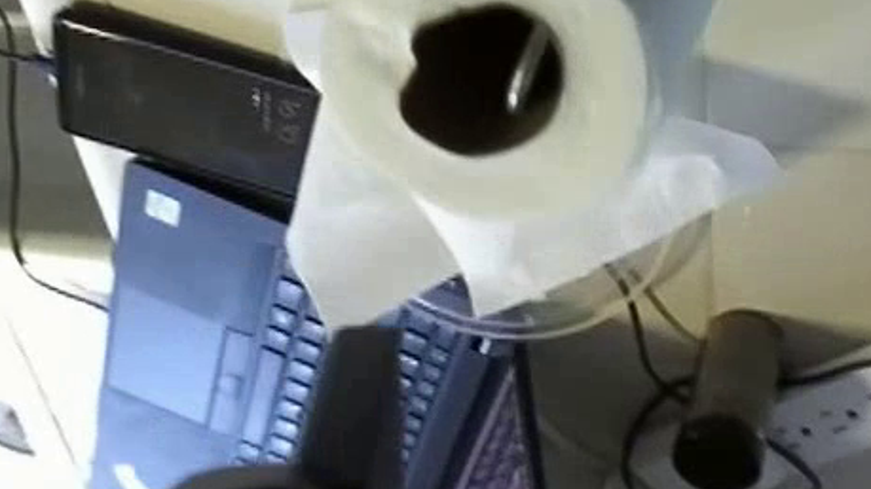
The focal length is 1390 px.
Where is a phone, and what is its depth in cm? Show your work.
Location: (173, 95)
Opposite edges: (56, 60), (308, 140)
Apparent span = √((308 - 56)² + (140 - 60)²) = 264 px
True span ≈ 14.0 cm
Distance from the camera = focal length · true span / apparent span = 1390 · 14.0 / 264 = 73.7 cm
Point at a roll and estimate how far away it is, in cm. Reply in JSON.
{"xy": [520, 10], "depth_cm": 31.4}
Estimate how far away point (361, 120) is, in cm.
34.2
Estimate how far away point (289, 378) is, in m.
0.836
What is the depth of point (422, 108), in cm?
33.3
